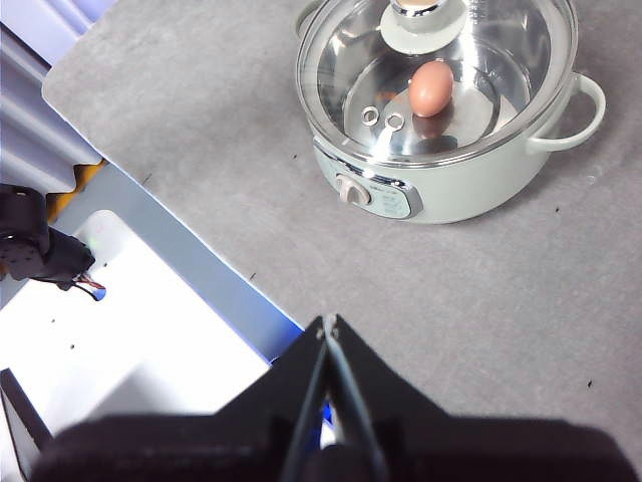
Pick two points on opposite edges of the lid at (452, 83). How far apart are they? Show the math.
True size ≈ 22.8 cm
Edges: (297, 83), (563, 83)
Apparent size = 563 - 297 = 266 px
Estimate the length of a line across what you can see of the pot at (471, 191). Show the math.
True size ≈ 24.5 cm
Edges: (305, 111), (605, 111)
Apparent size = 605 - 305 = 300 px
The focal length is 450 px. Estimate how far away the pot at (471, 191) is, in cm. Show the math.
Distance = focal length · true size / apparent size = 450 · 24.5 / 300 = 36.8 cm
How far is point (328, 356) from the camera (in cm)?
11.3
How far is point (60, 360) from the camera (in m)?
0.540
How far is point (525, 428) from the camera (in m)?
0.057
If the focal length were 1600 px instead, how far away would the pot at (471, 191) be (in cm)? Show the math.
Distance = focal length · true size / apparent size = 1600 · 24.5 / 300 = 130.7 cm
